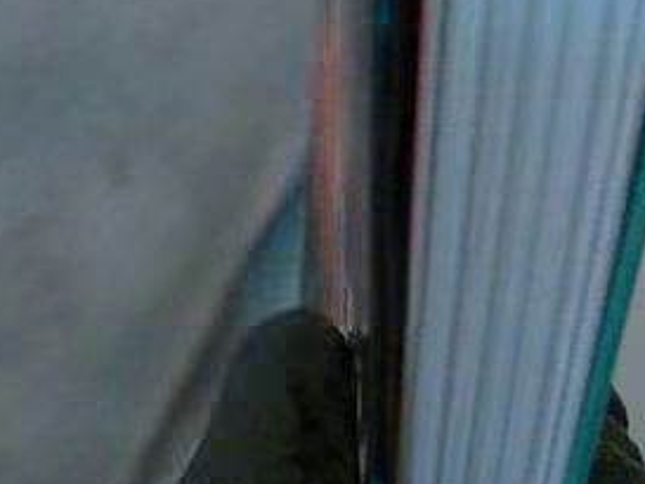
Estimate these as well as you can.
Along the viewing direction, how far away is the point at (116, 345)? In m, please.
Depth: 0.287 metres.
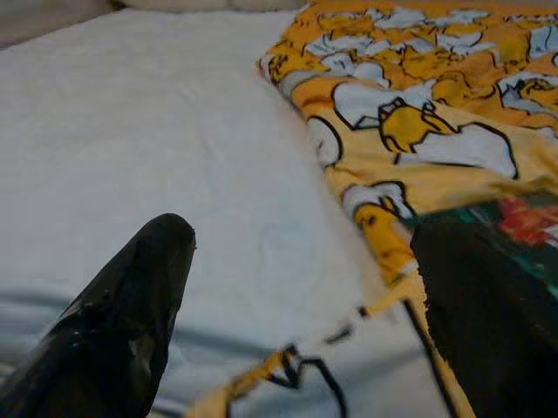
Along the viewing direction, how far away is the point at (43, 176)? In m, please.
Depth: 0.452 metres.
